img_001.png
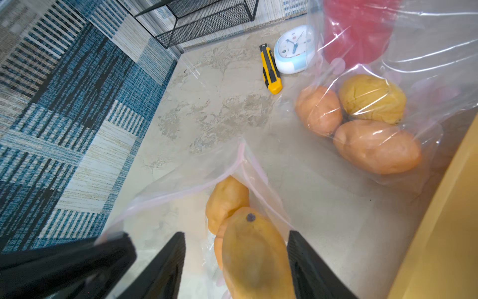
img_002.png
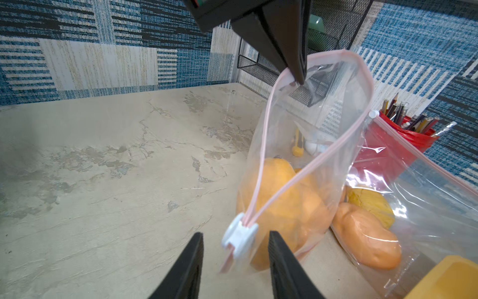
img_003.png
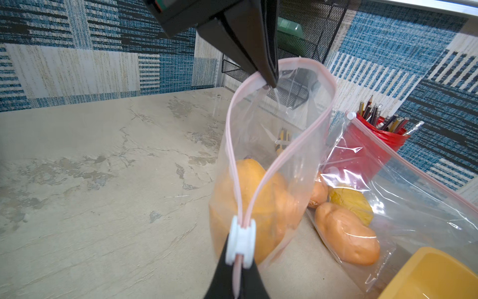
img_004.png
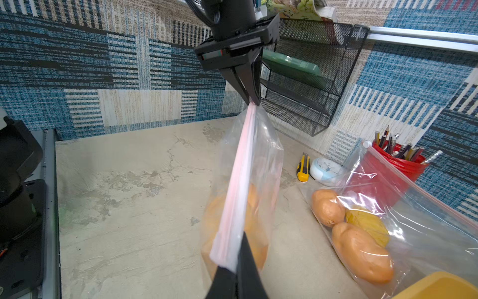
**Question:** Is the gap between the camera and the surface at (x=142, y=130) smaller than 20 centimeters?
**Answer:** no

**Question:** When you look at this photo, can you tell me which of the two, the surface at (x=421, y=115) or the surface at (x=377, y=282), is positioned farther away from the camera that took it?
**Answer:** It's the surface at (x=421, y=115).

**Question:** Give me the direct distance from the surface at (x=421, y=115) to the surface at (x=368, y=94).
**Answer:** Estimated: 14 centimeters.

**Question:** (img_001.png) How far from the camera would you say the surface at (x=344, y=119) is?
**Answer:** The depth is 26 centimeters.

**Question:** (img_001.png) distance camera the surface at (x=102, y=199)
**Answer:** Looks like 53 centimeters.

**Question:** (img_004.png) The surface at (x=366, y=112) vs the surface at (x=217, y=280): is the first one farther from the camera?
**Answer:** yes

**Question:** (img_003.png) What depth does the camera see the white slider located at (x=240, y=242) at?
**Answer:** 8 centimeters or so.

